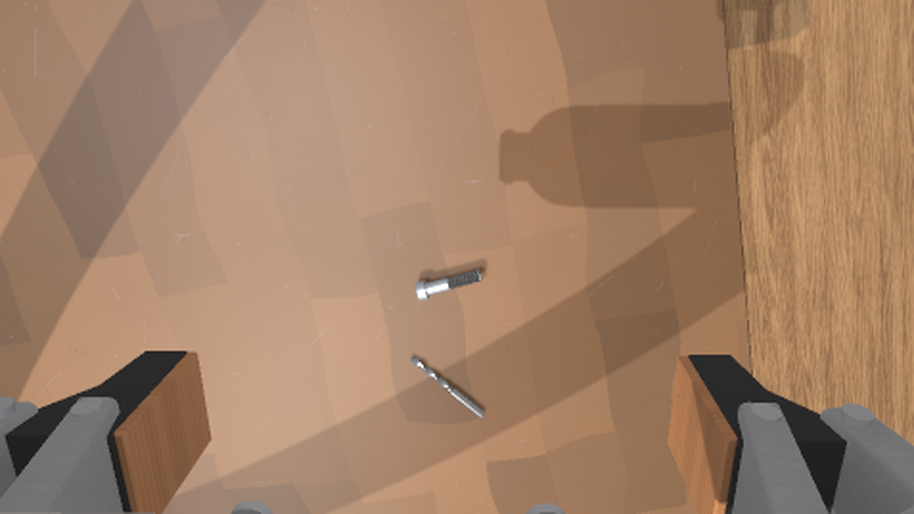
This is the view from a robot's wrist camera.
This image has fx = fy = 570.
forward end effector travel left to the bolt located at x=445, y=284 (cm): 22.5
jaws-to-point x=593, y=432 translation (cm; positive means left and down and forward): [-8.4, +19.3, +23.1]
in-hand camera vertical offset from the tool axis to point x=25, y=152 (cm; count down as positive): -0.3
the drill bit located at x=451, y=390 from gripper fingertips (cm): 27.6
